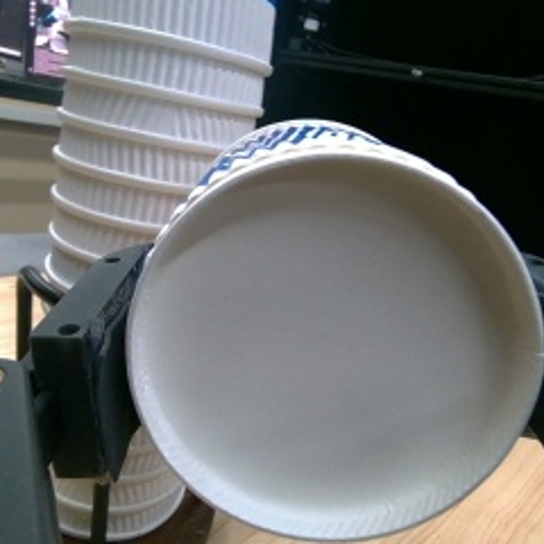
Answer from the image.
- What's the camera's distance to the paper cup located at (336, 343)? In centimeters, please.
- Roughly 8.1 cm.
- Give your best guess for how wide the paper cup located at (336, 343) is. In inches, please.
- Roughly 2.6 in.
